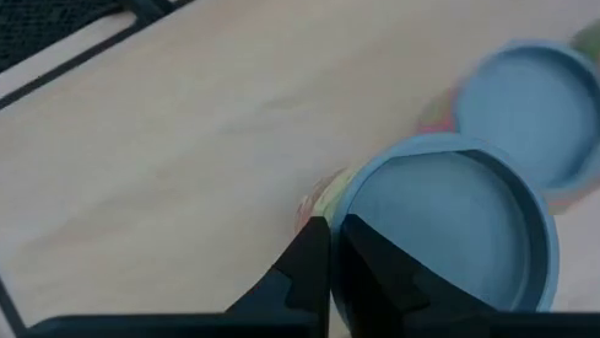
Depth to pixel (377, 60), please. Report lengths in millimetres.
217 mm
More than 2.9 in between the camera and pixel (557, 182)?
yes
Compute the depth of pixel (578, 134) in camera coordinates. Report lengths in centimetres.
16.3 cm
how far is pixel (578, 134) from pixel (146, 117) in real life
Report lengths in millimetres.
200 mm
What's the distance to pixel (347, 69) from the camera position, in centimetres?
21.6 cm
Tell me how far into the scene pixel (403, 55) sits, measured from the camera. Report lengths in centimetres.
21.8 cm
